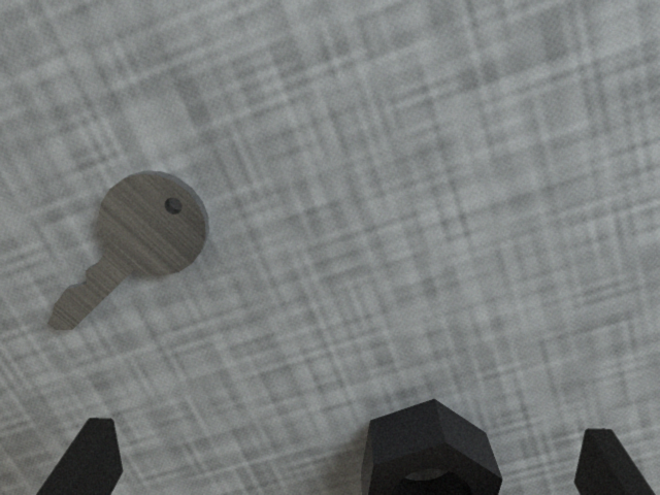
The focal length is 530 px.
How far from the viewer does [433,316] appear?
0.441 ft

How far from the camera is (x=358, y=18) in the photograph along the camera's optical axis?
110mm

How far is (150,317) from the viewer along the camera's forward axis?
136mm

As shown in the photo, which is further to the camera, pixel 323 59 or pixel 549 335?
pixel 549 335

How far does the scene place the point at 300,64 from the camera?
0.372 feet

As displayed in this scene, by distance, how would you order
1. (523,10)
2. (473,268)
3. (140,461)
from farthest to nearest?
(140,461)
(473,268)
(523,10)

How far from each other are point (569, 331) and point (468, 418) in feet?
0.12

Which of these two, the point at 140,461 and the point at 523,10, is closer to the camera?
the point at 523,10

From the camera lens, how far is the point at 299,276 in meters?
0.13

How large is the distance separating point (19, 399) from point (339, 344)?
0.09m

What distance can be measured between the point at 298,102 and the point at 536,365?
0.09m

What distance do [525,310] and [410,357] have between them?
0.102ft

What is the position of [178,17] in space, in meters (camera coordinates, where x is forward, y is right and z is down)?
(0.110, -0.031, -0.048)

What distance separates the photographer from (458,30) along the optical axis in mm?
110

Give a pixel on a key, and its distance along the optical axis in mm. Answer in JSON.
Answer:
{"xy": [137, 239], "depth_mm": 125}

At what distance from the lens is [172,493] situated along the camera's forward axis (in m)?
0.16

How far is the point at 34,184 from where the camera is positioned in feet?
0.41

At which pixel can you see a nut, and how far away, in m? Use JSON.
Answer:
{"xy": [428, 448], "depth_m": 0.128}

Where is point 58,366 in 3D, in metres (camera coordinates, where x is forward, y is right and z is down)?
(0.142, -0.072, 0.032)
